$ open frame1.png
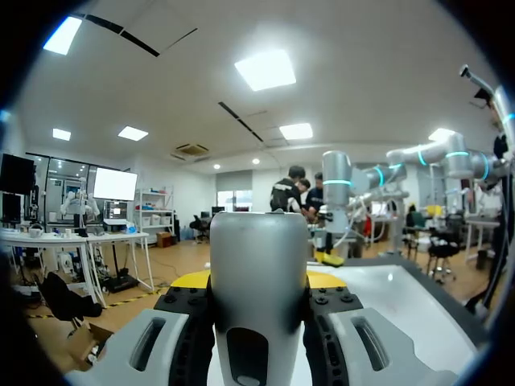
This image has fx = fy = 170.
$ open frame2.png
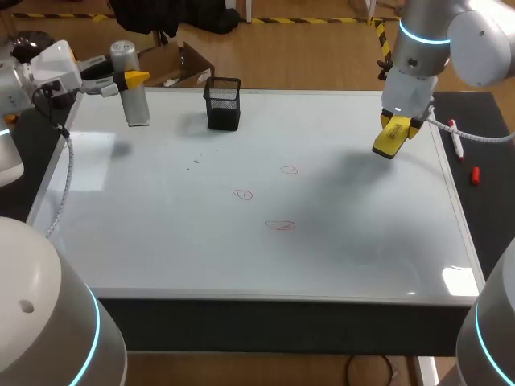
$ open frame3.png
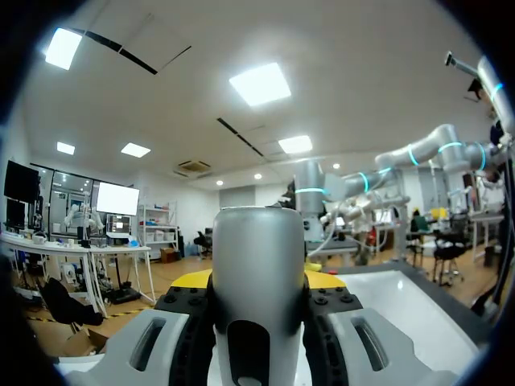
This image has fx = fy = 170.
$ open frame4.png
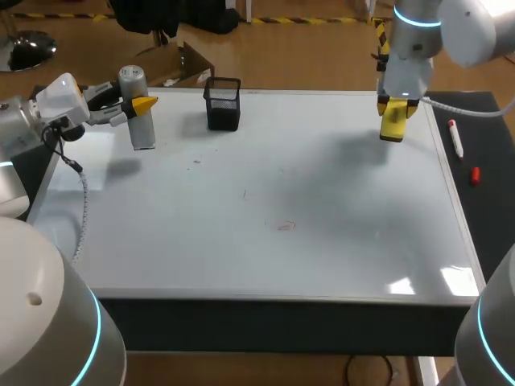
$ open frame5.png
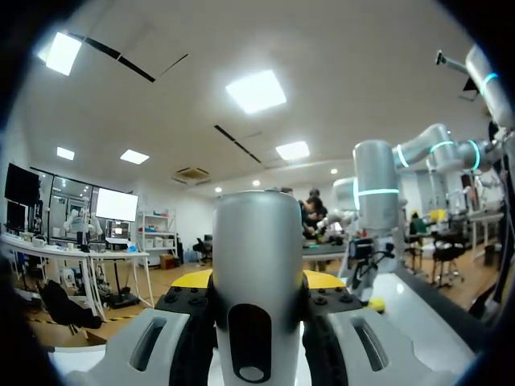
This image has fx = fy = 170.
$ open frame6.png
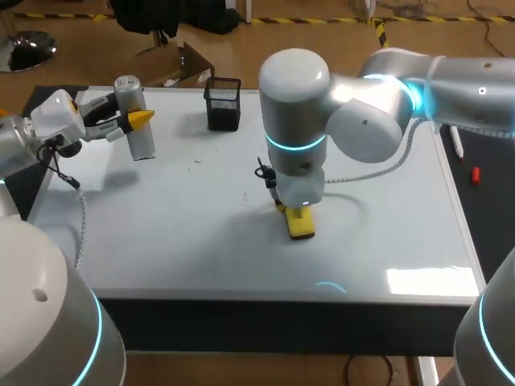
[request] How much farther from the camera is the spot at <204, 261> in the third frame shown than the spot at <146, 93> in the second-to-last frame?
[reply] 9.2 feet
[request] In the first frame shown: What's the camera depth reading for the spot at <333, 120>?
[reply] 9.0 feet
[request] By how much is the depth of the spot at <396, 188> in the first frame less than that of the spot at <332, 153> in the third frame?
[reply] 6.8 feet
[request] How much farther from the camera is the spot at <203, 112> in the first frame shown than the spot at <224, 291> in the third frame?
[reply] 8.0 feet
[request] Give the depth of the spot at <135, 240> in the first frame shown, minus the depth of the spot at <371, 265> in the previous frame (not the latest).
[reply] 11.2 feet
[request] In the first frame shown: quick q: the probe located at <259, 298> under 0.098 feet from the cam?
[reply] No
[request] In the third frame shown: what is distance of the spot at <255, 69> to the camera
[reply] 4.7 feet
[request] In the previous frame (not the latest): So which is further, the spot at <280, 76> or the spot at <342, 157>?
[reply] The spot at <342, 157>
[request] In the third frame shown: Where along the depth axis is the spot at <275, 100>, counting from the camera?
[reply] 6.9 feet
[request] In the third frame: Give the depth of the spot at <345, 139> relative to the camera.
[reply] 10.1 feet
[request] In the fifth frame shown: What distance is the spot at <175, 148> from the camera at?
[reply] 9.8 feet
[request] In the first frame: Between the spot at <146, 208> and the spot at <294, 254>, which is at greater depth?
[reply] The spot at <146, 208>
